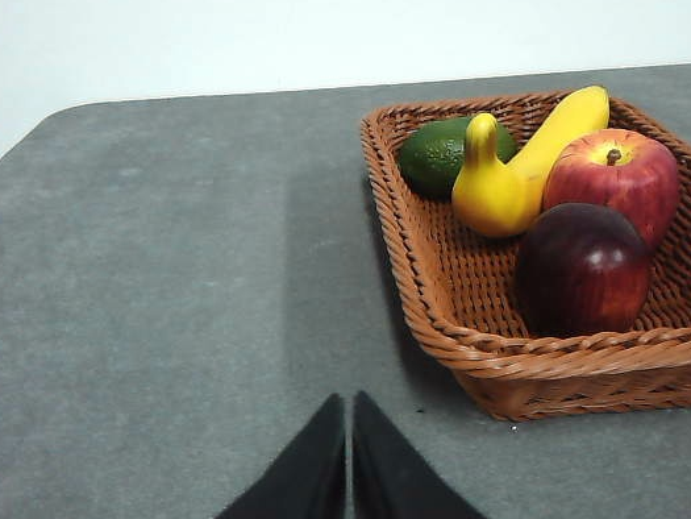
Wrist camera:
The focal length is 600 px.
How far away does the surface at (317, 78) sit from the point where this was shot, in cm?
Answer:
Roughly 69.5 centimetres.
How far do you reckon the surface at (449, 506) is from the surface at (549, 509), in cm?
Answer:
Looks like 17.7 centimetres.
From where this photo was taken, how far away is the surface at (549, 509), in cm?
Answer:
About 23.1 centimetres.
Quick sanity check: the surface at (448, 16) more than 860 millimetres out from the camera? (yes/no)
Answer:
No.
